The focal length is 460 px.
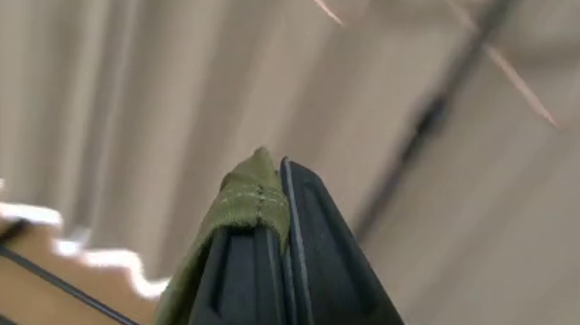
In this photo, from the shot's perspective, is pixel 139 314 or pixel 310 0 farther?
pixel 139 314

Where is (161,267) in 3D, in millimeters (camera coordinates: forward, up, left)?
(1097, -261, 316)

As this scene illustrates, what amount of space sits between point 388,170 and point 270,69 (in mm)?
284

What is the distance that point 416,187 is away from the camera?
0.89 meters

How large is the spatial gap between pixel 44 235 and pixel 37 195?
0.11m

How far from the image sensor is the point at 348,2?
0.76m

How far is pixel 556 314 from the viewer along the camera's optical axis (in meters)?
1.00

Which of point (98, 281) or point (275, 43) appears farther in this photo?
point (98, 281)

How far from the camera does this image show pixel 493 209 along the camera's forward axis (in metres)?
0.90

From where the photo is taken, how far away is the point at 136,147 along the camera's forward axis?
964 mm

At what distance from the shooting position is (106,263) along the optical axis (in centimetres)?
111.6

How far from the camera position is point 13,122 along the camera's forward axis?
3.147 ft

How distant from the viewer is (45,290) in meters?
0.98

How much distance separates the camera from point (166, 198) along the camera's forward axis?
3.279 ft

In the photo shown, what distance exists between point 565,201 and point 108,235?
970 mm

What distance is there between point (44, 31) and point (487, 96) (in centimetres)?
79.7

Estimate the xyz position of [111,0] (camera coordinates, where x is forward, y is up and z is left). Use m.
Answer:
(0.833, 0.297, 0.329)

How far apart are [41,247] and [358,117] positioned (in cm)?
82.5

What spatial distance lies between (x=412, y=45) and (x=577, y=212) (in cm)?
43.9

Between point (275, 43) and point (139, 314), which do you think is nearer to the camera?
point (275, 43)

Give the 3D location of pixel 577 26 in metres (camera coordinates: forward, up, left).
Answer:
(0.739, 0.200, -0.421)
